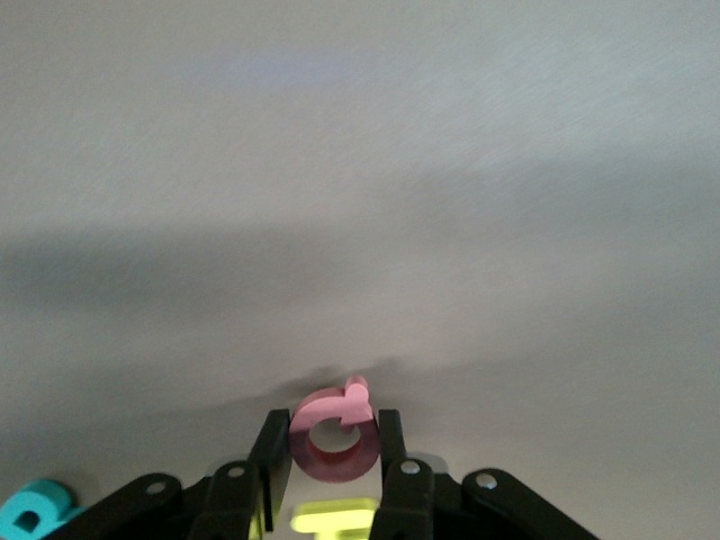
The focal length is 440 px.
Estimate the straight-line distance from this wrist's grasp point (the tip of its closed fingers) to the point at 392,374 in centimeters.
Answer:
3.2

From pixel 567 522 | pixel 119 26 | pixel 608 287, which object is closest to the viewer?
pixel 567 522

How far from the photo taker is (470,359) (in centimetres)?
17.8

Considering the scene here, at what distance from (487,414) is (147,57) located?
0.622ft

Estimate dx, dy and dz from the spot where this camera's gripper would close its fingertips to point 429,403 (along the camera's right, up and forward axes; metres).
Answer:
(0.039, 0.005, 0.017)

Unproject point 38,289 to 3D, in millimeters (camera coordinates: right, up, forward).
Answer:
(-124, -7, 166)

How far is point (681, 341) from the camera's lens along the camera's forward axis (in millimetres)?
181

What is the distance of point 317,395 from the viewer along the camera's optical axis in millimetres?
150

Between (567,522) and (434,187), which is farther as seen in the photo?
(434,187)

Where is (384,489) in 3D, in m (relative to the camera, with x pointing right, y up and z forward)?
(0.005, -0.055, 0.109)

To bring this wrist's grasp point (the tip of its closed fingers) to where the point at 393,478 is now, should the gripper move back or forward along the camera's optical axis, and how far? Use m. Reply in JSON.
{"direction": "back", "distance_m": 0.052}

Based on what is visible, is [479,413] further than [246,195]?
Yes

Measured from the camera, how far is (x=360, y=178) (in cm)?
16.3

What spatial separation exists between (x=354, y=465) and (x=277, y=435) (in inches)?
1.16

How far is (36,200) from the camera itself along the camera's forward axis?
0.524 feet

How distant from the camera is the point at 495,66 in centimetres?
15.7

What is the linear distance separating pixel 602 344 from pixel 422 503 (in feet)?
0.395

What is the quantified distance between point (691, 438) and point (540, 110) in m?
0.157

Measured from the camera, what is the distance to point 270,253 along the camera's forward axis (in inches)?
6.56

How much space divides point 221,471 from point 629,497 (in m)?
0.183

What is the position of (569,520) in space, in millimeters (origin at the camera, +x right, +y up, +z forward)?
(45, -54, 94)

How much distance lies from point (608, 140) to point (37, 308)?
22.8 cm

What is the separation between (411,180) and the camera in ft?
0.537

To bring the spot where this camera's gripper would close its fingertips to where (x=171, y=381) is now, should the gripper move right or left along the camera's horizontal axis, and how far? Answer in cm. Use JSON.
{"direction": "left", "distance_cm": 6.6}

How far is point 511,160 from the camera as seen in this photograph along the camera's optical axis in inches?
6.44

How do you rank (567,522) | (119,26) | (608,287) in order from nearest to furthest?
(567,522) < (119,26) < (608,287)
